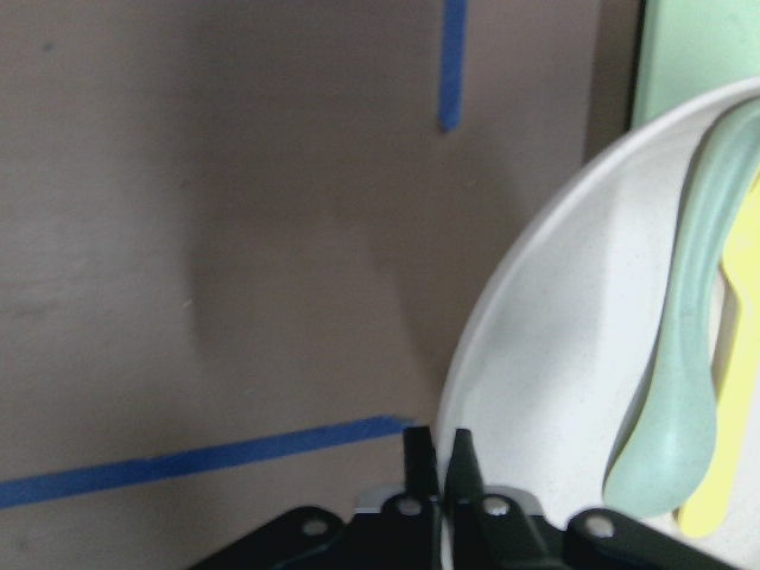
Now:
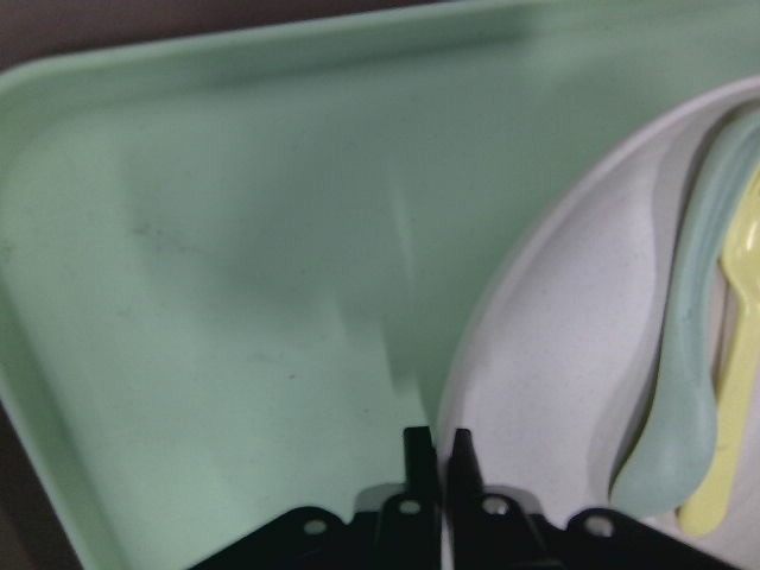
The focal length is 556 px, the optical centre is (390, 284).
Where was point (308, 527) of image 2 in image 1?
on the gripper
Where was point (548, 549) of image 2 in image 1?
on the gripper
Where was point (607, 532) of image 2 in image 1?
on the gripper
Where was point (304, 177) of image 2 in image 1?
out of view
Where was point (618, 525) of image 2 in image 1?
on the gripper
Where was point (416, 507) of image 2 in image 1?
on the gripper
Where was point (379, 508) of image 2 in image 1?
on the gripper
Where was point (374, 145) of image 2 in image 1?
out of view
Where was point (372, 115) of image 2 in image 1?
out of view
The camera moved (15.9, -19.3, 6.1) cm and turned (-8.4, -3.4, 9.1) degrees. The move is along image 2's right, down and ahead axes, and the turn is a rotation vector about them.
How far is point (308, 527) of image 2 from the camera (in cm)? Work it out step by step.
Match in image 1: it moves with the camera, so can't triangulate
Depth ~ 10.3 cm
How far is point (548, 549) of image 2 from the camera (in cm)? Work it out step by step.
Match in image 1: it moves with the camera, so can't triangulate
Depth ~ 9.9 cm
